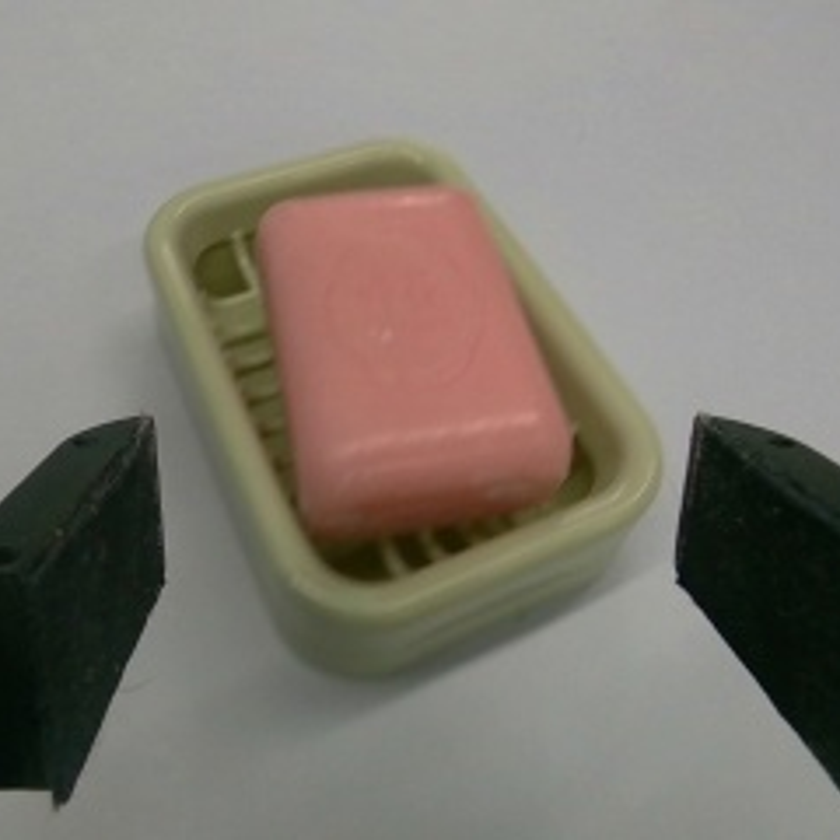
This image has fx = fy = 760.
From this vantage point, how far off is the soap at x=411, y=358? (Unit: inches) 5.9 in
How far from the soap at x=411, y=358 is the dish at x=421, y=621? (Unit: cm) 5.0 cm
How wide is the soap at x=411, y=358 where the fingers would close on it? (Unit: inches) 2.0 in
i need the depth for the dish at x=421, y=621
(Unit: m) 0.142 m
